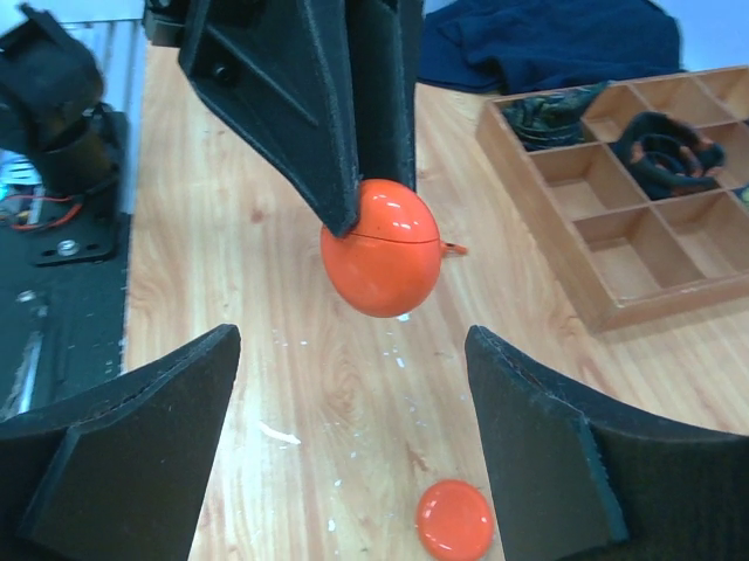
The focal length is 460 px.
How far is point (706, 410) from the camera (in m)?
0.35
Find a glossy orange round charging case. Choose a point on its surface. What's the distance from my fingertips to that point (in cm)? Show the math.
Where the fingertips would meet: at (351, 337), depth ≈ 14.9 cm
Glossy orange round charging case: at (380, 268), depth ≈ 15.1 cm
Ahead = object depth - fingertip depth = 15.1 - 14.9 = 0.2 cm
Right of the fingertips ≈ 1.0 cm
Down from the fingertips ≈ -2.3 cm
Total distance = √(ahead² + right² + down²) = √(0.2² + 1.0² + (-2.3)²) = 2.5 cm
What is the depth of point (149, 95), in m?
0.53
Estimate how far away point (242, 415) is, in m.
0.33
